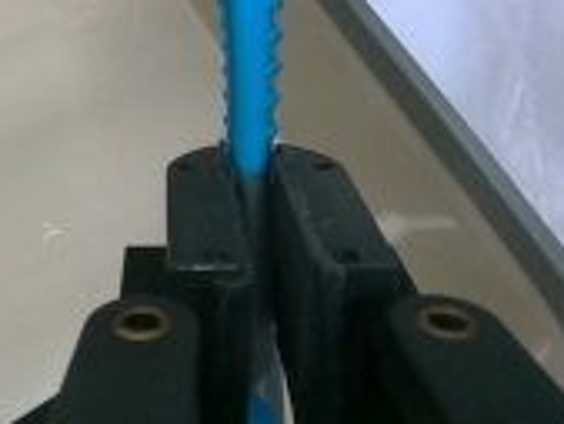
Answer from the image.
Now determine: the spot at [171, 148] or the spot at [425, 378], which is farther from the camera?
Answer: spot at [171, 148]
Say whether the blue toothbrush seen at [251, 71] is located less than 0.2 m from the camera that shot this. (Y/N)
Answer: Y
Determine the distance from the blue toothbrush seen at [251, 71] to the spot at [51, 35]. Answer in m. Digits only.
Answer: 0.209
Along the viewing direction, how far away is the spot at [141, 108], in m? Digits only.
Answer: 0.260
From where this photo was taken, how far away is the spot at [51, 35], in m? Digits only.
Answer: 0.270
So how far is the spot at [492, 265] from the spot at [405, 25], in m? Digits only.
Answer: 0.138
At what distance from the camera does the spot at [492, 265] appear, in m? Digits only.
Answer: 0.171
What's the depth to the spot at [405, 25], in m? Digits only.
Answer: 0.281
